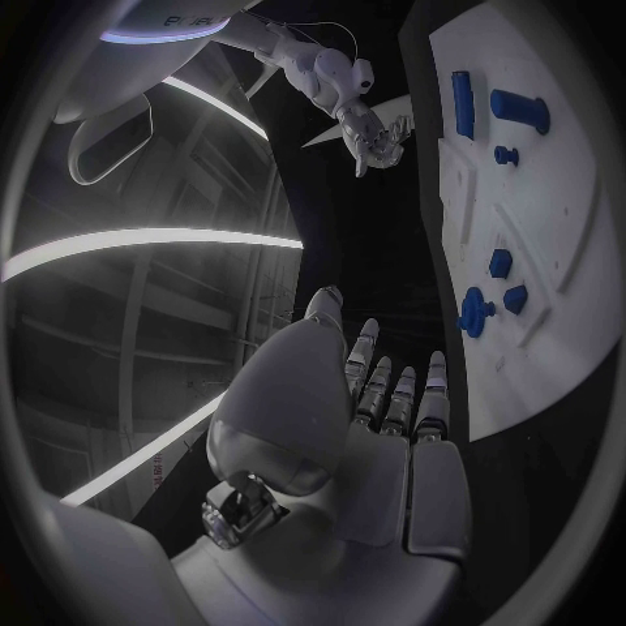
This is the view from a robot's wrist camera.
depth reading for the surface at (311, 162) (m) ... 1.2
the surface at (301, 167) depth from viewpoint (m) ... 1.3
camera-to-surface at (298, 164) distance (m) ... 1.3
